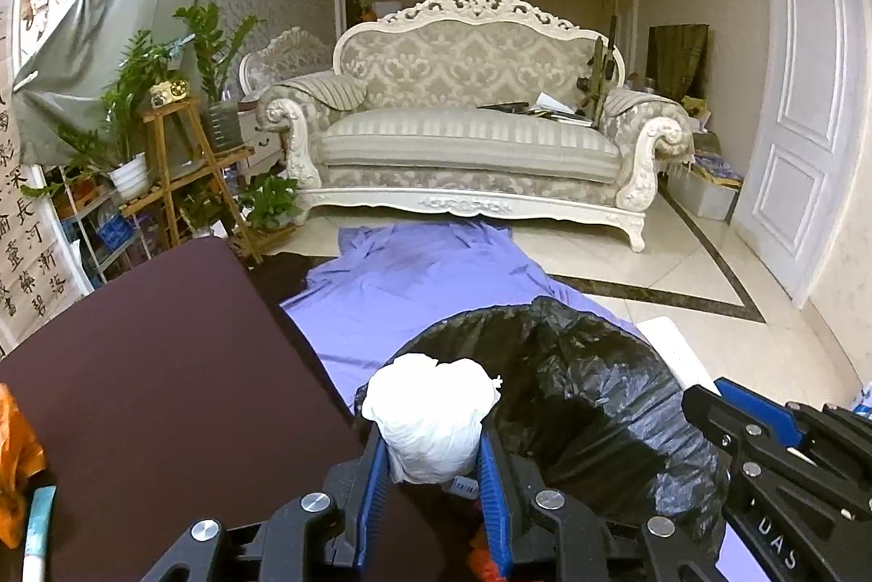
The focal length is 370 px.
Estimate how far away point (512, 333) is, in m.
0.317
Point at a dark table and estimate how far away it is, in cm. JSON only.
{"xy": [154, 368], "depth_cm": 18.0}
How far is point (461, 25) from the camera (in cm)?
145.6
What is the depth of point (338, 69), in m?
1.719
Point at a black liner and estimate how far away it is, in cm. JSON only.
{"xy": [584, 393], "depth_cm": 30.6}
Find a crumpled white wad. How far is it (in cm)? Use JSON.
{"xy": [430, 417], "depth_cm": 10.5}
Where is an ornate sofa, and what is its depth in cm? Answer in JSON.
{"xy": [469, 132], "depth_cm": 126.4}
